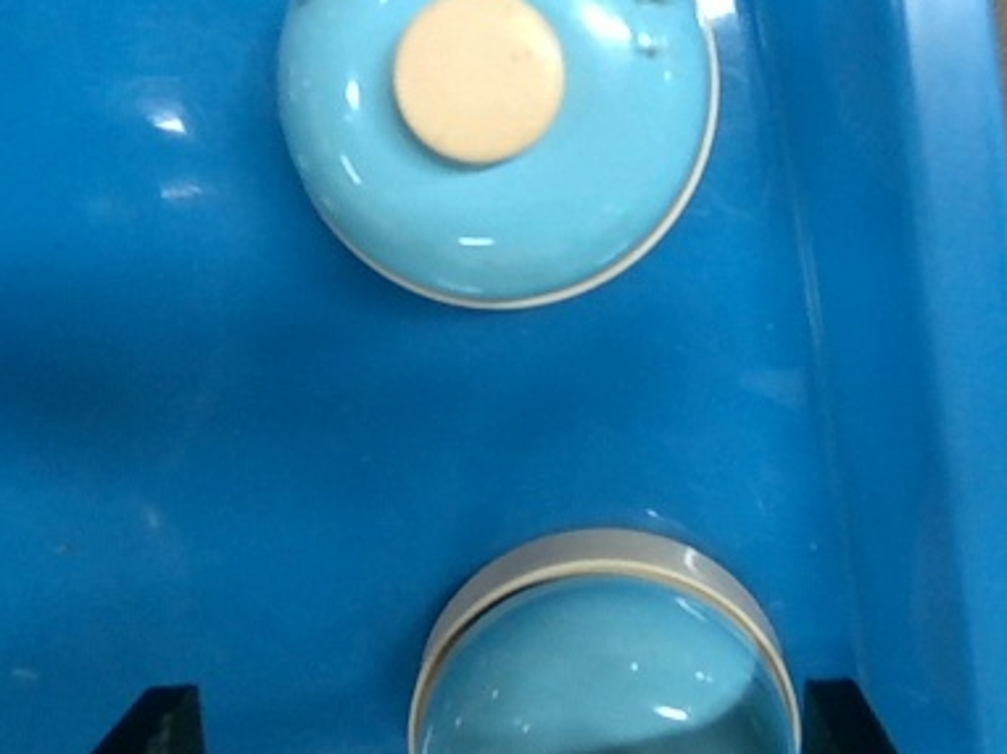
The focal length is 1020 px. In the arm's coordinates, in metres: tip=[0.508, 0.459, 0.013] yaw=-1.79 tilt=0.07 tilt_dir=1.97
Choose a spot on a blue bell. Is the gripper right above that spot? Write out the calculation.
Blue bell: at (607, 742)
Where the gripper would land: (503, 699)
Offset right in the image ≈ 0.017 m
Offset up in the image ≈ 0.006 m (as if seen from straight overhead; perspective puts the point's pixel below the landing spot)
Image right, in the arm's axes = (cos(yaw), sin(yaw)) = (cos(-1.79), sin(-1.79)) = (-0.217, -0.976)
Image up, in the arm's axes = (-sin(yaw), cos(yaw)) = (0.976, -0.217)
Move = offset right × image right + offset up × image up = 0.017 × (-0.217, -0.976) + 0.006 × (0.976, -0.217) = (0.002, -0.018) m
New position = tip + move = (0.508, 0.459) + (0.002, -0.018) = (0.510, 0.441) m
Length of the move = √(0.002² + (-0.018)²) = 0.018 m
Lined up (within 0.02 m)? 0.018 < 0.02, so yes
